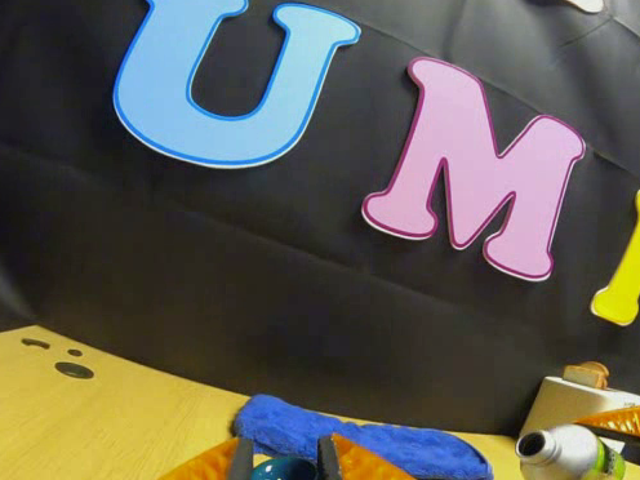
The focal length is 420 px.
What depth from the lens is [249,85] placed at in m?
0.557

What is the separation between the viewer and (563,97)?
0.657 metres

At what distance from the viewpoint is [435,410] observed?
63.4cm

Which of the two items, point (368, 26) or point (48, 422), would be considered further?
point (368, 26)

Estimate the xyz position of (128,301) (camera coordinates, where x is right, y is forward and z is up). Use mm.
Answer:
(-285, 561, -102)

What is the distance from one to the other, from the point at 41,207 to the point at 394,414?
0.672 m

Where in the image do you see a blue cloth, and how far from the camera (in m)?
(374, 438), 0.495 m

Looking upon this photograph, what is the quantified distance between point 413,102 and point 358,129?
11.0cm

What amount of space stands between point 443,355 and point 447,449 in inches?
7.11

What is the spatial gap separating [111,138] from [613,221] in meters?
0.875

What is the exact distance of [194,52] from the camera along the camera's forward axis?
534 mm

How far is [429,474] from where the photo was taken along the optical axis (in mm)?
403

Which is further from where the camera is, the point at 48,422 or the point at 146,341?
the point at 146,341

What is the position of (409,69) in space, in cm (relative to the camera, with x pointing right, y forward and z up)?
(14.9, 60.4, 31.2)

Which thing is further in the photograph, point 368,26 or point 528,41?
point 528,41

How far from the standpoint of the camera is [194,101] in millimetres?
538

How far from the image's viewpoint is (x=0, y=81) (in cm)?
46.2

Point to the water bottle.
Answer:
[569,458]

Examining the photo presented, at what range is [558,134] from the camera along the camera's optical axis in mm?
637
